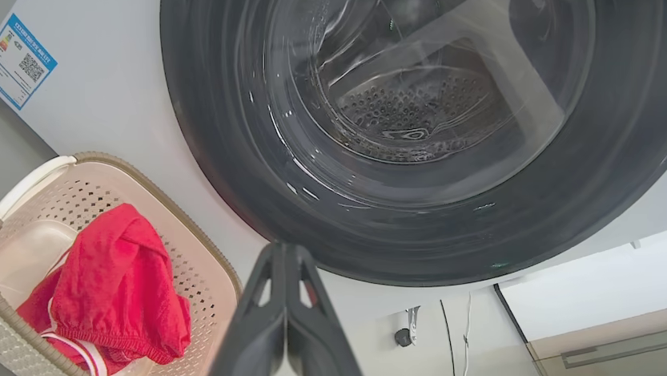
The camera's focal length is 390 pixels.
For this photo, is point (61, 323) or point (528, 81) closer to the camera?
Point (61, 323).
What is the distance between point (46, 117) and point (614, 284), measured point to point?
373.1 centimetres.
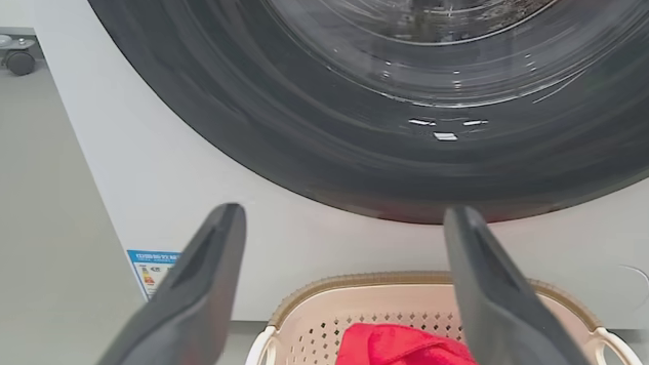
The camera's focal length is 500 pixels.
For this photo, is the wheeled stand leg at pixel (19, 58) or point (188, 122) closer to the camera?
Point (188, 122).
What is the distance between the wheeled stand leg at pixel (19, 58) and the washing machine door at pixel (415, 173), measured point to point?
111.9 centimetres.
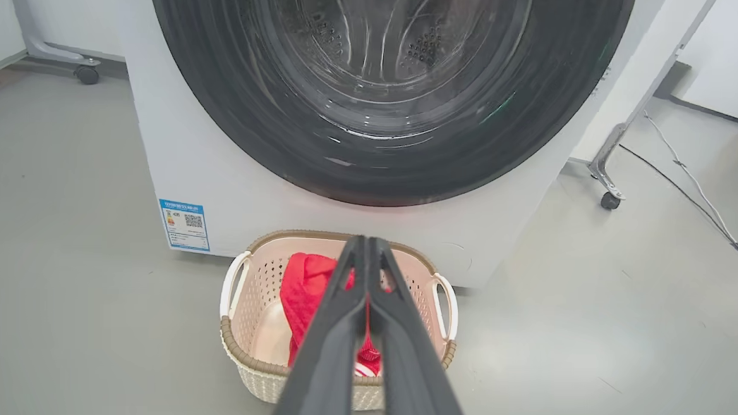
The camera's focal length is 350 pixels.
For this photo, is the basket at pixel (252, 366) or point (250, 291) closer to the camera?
The basket at pixel (252, 366).
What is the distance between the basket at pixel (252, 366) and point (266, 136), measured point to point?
26.4 centimetres.
